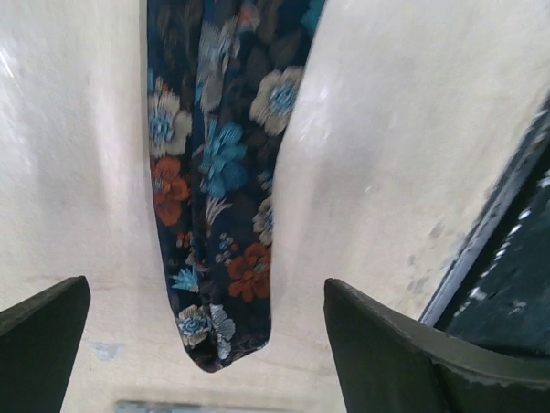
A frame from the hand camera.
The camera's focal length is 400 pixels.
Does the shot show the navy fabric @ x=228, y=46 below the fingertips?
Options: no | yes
no
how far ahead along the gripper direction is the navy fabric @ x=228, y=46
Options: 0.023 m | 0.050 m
0.050 m
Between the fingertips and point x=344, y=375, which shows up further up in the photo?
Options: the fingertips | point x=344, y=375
the fingertips
